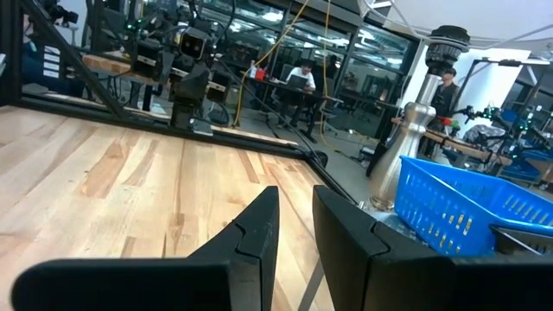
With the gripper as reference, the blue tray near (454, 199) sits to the right.
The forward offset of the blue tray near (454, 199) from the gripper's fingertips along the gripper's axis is 10 cm.
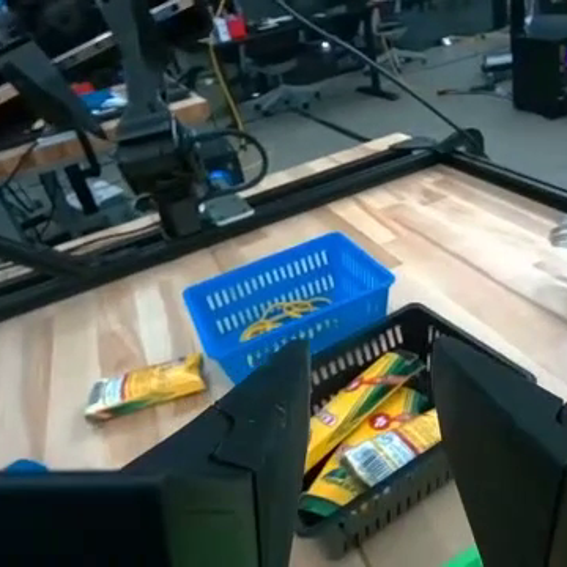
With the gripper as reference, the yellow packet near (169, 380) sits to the left.
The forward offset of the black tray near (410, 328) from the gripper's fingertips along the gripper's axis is 24 cm.
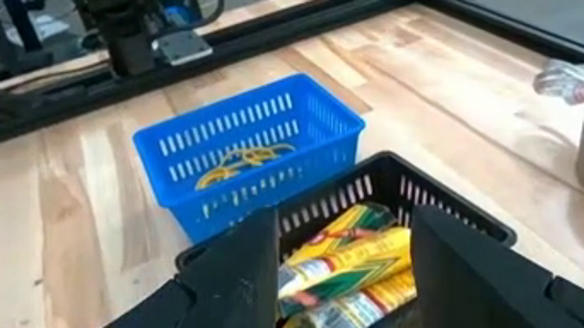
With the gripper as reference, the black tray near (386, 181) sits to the right.
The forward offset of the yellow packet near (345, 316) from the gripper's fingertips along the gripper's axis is 14 cm.
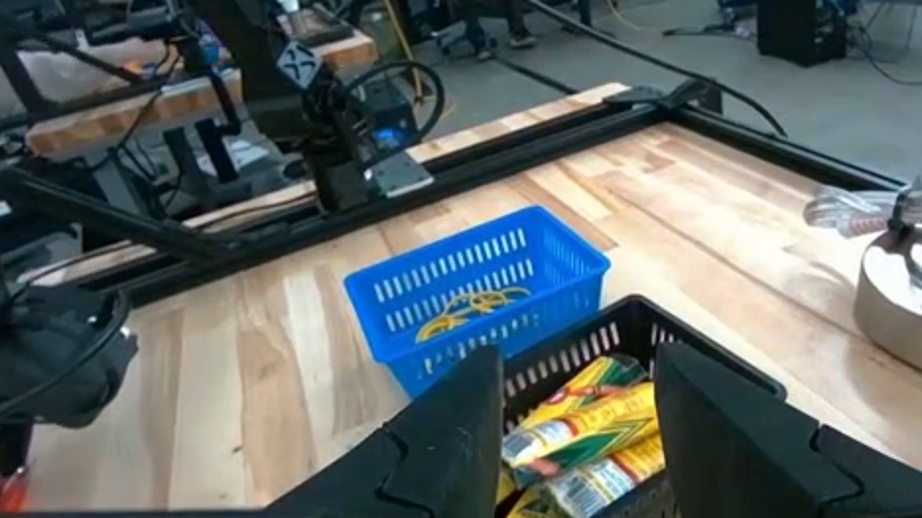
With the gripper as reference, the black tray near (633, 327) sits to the right.
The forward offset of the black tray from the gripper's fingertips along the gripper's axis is 24 cm.
